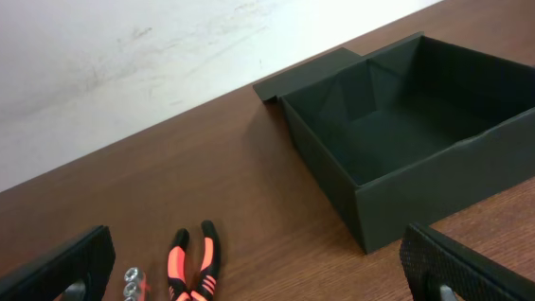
Q: In your own frame, how far and which ways do you need to move to touch the orange pliers at (177, 264) in centimetres?
A: It needs 7.8 centimeters to the left, 17.3 centimeters down and 13.7 centimeters forward.
